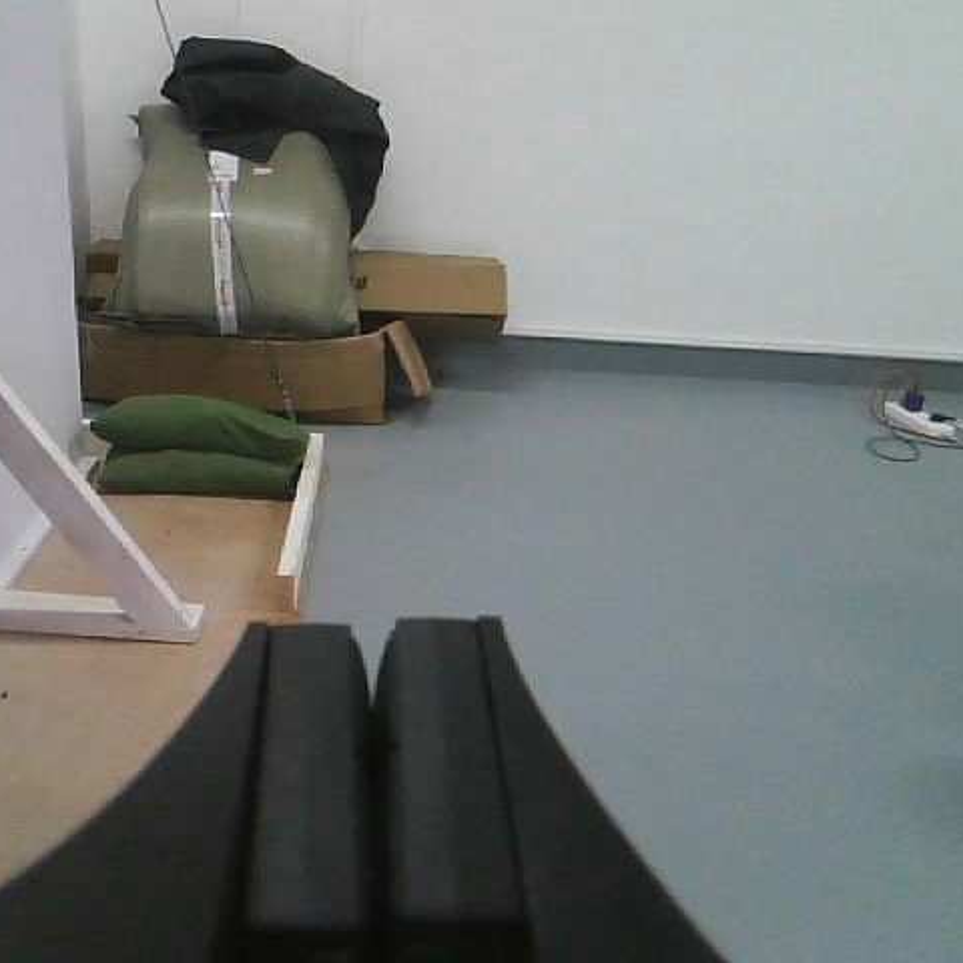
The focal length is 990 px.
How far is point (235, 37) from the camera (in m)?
2.803
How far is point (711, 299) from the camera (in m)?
3.050
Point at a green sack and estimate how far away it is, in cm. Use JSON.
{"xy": [147, 422], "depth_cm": 214.7}
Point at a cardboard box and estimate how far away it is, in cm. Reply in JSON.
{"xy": [336, 376], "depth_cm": 256.2}
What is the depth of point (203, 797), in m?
0.092
